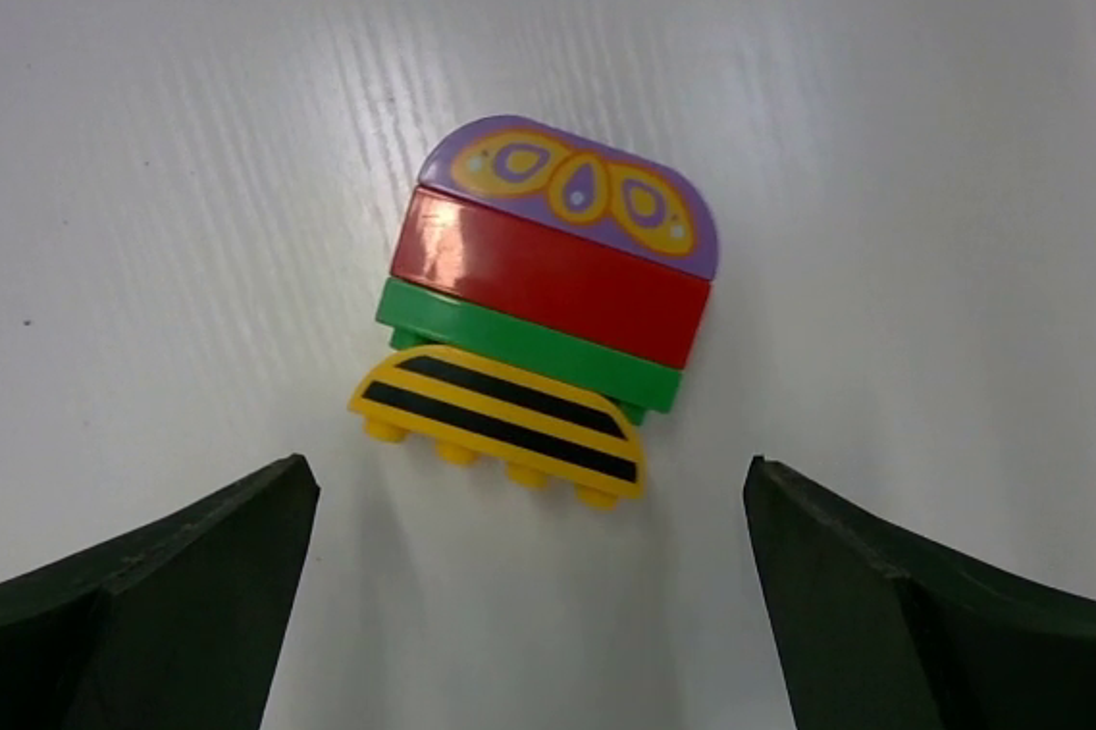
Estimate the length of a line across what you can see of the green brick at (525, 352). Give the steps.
Actual size ≈ 6.3 cm
Edges: (381, 305), (672, 400)
Apparent size = √((672 − 381)² + (400 − 305)²) = 306 px
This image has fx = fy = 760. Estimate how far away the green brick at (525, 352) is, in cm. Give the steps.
Depth = focal length × actual size / apparent size = 760 × 6.3 / 306 = 15.6 cm
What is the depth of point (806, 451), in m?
0.190
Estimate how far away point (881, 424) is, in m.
0.190
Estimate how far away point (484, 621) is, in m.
0.190
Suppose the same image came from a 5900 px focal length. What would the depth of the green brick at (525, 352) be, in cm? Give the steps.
Depth = focal length × actual size / apparent size = 5900 × 6.3 / 306 = 121.5 cm
